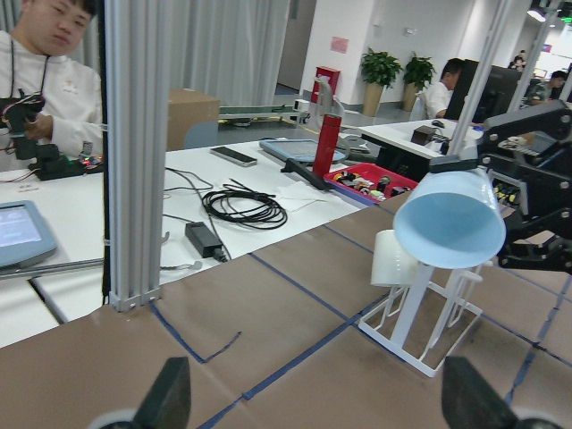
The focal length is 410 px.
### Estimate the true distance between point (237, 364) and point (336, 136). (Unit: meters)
0.992 m

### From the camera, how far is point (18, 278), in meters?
0.704 m

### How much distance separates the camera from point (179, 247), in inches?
35.8 in

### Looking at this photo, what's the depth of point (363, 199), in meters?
1.300 m

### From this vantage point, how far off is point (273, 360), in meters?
0.575 m

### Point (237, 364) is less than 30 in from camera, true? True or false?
true

